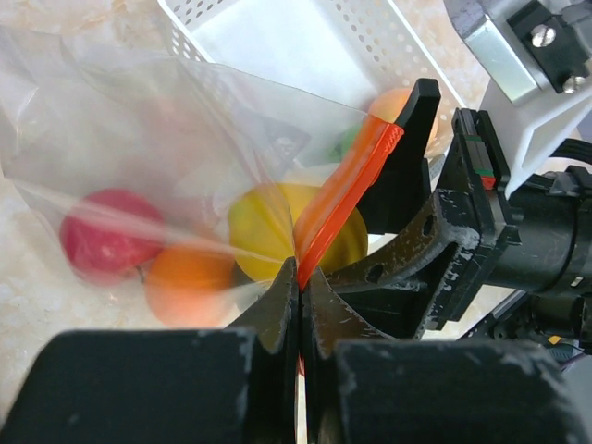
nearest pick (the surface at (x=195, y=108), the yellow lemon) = The yellow lemon.
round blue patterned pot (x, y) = Not in view.
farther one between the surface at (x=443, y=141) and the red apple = The surface at (x=443, y=141).
